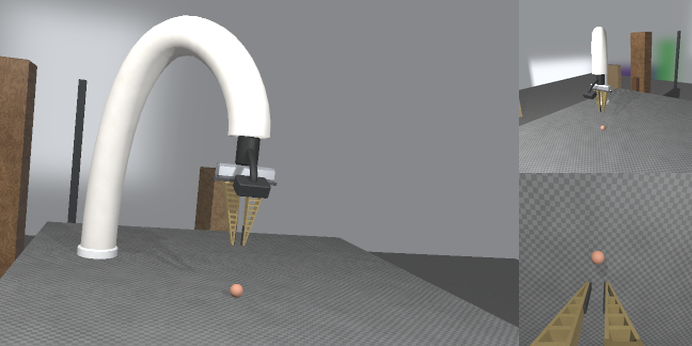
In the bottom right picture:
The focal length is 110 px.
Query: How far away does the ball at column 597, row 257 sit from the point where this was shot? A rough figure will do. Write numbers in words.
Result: one hundred ninety millimetres
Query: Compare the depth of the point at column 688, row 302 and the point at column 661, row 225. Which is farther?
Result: the point at column 688, row 302
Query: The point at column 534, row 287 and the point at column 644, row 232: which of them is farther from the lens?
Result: the point at column 534, row 287
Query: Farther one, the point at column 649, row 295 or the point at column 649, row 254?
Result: the point at column 649, row 295
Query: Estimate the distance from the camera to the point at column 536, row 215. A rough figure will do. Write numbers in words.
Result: one hundred ninety-one millimetres
